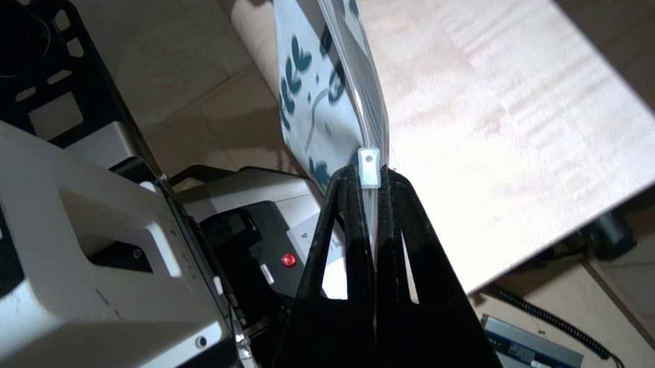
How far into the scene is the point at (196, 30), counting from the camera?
123.2 cm
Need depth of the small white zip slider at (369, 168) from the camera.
12.6 cm
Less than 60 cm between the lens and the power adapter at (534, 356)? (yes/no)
no
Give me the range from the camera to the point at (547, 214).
24.9 cm
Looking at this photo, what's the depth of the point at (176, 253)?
39.7 cm
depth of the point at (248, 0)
32.4 cm
